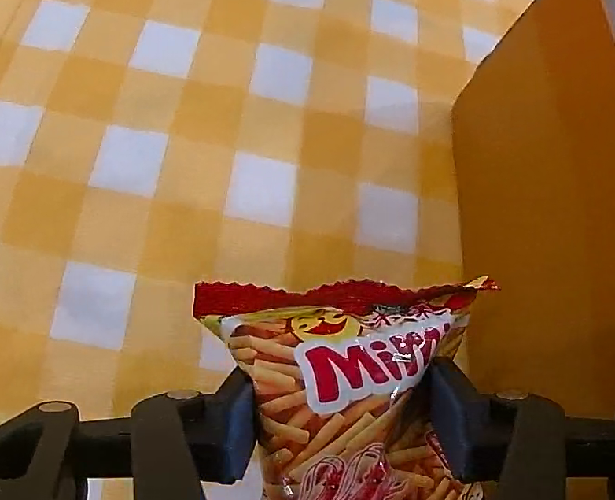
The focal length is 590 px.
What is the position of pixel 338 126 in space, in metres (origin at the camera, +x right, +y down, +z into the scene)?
(0.014, -0.055, 0.259)

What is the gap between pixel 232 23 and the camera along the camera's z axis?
265 millimetres

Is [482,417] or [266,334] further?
[266,334]

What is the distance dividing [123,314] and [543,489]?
6.52 inches

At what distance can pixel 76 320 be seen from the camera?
19.7 cm

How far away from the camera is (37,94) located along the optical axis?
0.224m

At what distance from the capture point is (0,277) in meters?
0.194

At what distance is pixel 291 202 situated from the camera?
0.780ft

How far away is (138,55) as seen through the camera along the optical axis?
9.63 inches

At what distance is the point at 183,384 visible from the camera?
199mm

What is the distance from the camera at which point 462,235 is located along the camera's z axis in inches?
9.88

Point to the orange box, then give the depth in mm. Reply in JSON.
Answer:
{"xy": [555, 209], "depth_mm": 186}

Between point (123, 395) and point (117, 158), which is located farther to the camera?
point (117, 158)

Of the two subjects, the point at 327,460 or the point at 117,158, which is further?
the point at 117,158

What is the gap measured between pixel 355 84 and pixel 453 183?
0.066m

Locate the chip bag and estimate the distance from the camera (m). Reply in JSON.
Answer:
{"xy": [351, 400], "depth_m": 0.123}

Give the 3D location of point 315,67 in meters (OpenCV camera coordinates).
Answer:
(0.003, -0.086, 0.268)

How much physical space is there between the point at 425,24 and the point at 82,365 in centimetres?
24.3

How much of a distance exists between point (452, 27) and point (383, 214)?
135mm
